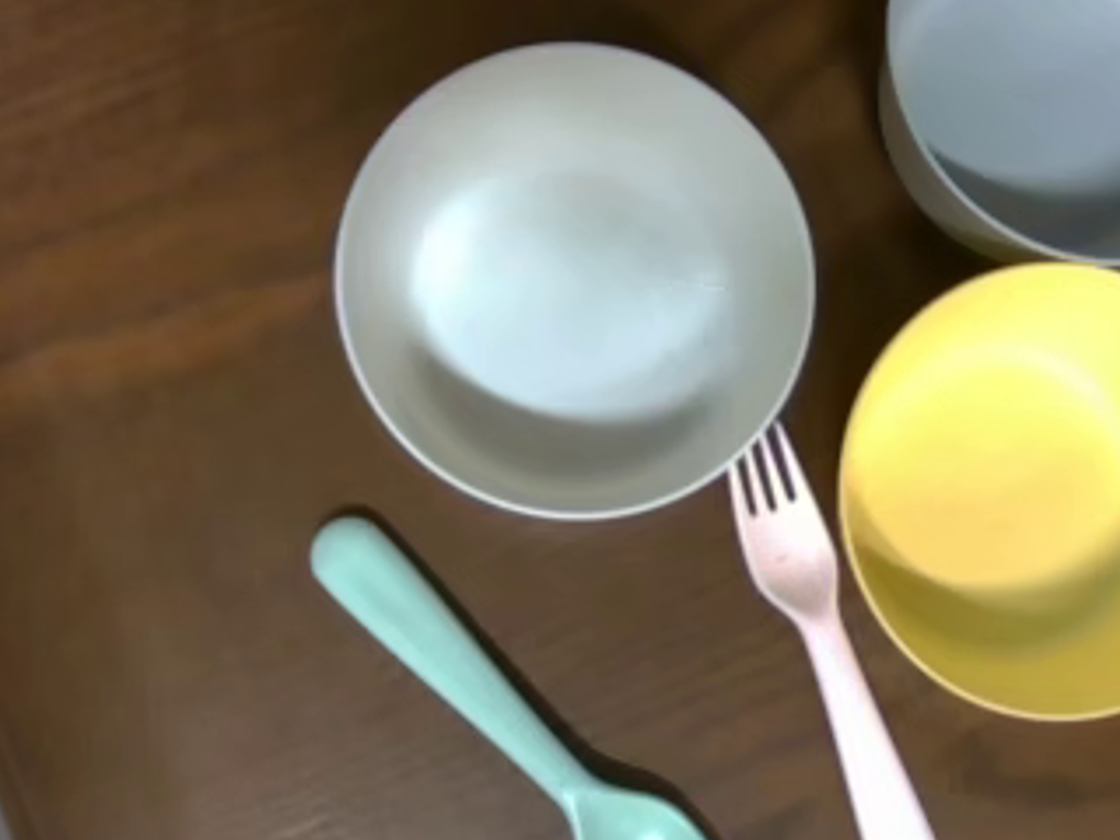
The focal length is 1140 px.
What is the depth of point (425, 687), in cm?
32.5
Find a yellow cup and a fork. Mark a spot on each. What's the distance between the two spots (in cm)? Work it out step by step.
Yellow cup: at (1055, 446), depth ~ 33.7 cm
Fork: at (775, 509), depth ~ 33.0 cm
Offset in the image plane ~ 8.6 cm
Depth offset = 33.7 - 33.0 = 0.7 cm
Distance = sqrt(offset in the image plane**2 + depth offset**2) = sqrt(8.6**2 + 0.7**2) = 8.6 cm
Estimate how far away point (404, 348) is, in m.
0.306
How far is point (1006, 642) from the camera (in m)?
0.330
